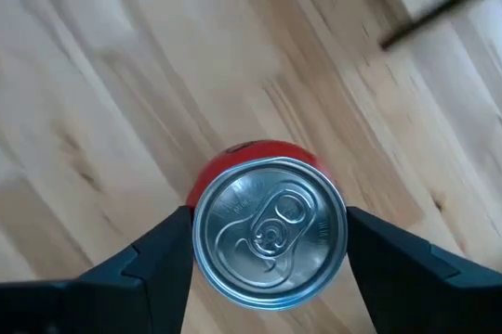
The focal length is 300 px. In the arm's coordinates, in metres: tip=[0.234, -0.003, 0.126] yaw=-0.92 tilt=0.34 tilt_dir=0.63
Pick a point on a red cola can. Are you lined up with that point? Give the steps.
Red cola can: at (270, 232)
Spot straight below the gripper: (278, 220)
Error right in the image ≈ -0.003 m
Error up in the image ≈ -0.004 m
Image right, in the arm's axes = (cos(yaw), sin(yaw)) = (cos(-0.92), sin(-0.92)) = (0.606, -0.796)
Image up, in the arm's axes = (-sin(yaw), cos(yaw)) = (0.796, 0.606)
Move = error right × image right + error up × image up = -0.003 × (0.606, -0.796) + (-0.004) × (0.796, 0.606) = (-0.005, 0.000) m
Goal = tip + move = (0.234, -0.003) + (-0.005, 0.000) = (0.229, -0.003) m
Length of the move = √((-0.005)² + 0.000²) = 0.005 m
Lined up (within 0.02 m)? 0.005 < 0.02, so yes
